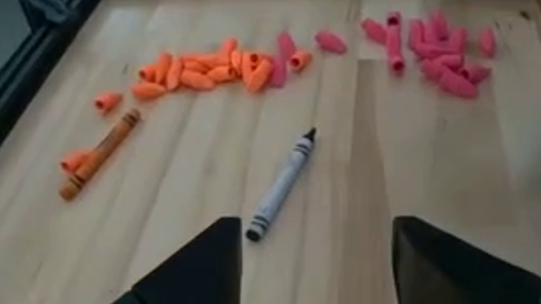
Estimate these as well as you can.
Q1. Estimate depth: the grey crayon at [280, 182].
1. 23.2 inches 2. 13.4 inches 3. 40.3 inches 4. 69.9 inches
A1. 2

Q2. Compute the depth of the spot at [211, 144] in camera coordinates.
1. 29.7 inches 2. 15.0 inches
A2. 2

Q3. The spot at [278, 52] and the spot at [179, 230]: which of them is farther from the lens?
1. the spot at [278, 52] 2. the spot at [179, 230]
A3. 1

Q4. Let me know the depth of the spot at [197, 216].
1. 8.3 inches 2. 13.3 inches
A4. 2

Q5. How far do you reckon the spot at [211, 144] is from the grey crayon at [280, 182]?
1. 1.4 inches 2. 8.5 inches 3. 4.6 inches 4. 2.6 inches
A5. 4

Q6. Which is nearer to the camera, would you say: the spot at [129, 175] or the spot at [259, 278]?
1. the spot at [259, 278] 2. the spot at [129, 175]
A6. 1

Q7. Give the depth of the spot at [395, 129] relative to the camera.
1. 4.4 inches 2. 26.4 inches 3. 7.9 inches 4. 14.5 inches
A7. 4

